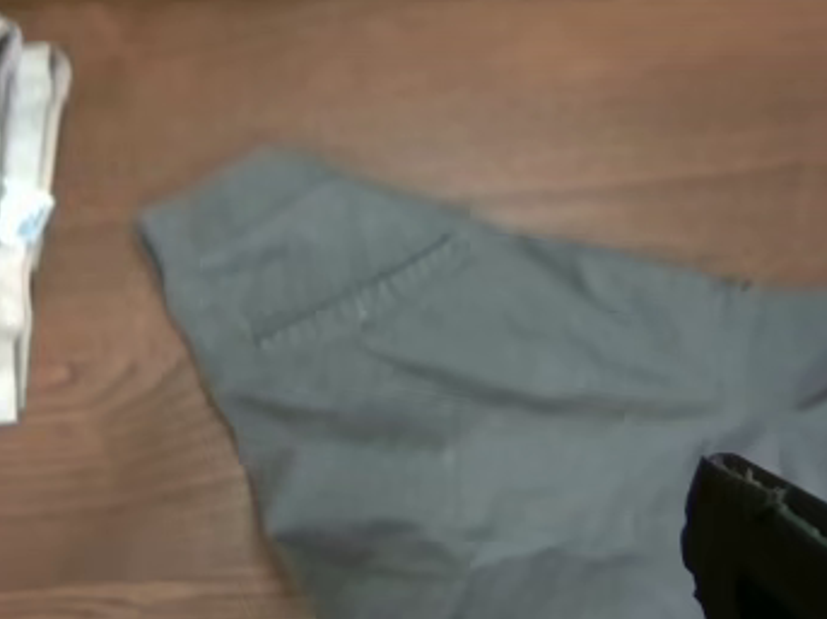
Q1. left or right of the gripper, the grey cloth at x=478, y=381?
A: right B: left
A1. A

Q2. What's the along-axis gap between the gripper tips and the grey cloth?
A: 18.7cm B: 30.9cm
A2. B

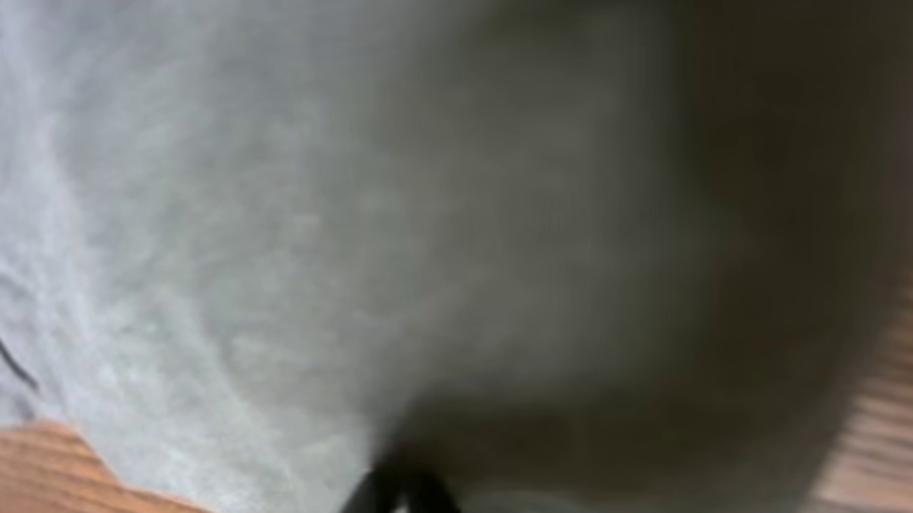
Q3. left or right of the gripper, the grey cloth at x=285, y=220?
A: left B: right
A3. A

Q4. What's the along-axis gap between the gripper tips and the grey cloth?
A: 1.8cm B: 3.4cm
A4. A

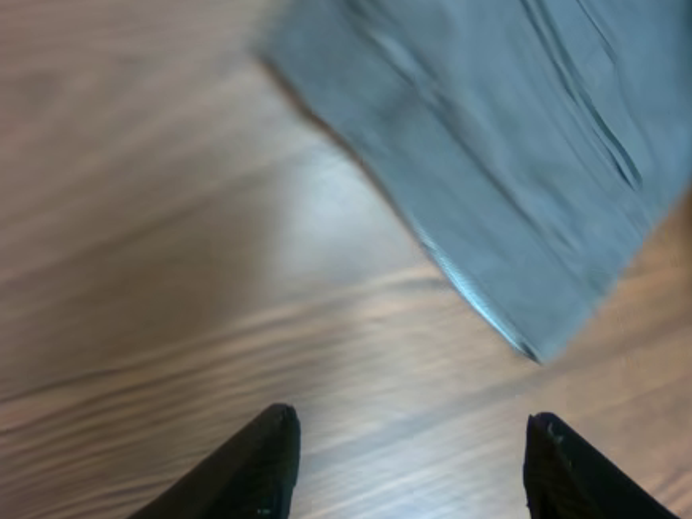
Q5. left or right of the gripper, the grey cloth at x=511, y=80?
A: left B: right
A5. B

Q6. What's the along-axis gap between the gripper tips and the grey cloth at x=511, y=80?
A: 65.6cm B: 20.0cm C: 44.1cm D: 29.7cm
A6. B

